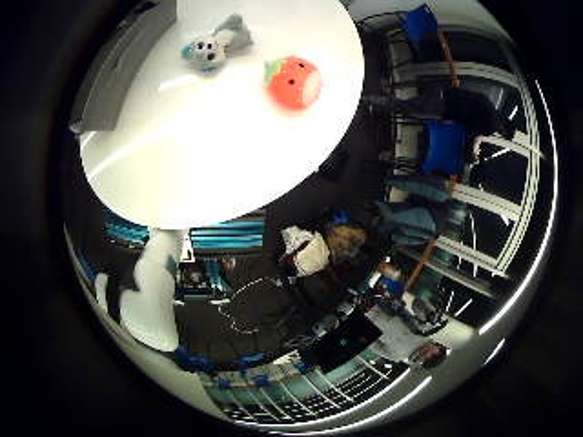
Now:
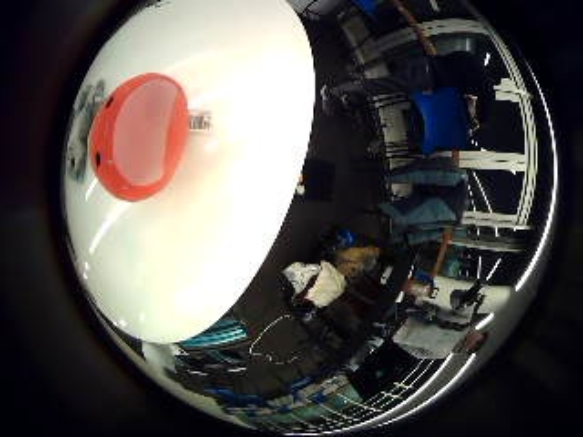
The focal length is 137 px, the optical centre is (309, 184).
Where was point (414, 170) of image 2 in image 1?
[412, 180]
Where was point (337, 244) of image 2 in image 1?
[332, 222]
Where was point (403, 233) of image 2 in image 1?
[389, 233]
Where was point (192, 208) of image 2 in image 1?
[296, 127]
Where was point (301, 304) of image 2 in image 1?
[287, 265]
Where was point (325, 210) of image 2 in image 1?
[329, 192]
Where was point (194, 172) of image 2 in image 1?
[303, 112]
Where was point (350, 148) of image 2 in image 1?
[364, 150]
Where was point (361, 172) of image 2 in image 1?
[367, 173]
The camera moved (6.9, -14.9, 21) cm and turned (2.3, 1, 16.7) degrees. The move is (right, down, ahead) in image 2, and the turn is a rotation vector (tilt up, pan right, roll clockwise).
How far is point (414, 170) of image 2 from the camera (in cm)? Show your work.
In image 1: (412, 180)
Lens distortion: too large to triangulate
Depth ≈ 88.8 cm
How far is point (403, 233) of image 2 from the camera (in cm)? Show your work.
In image 1: (389, 233)
Lens distortion: too large to triangulate
Depth ≈ 102.3 cm
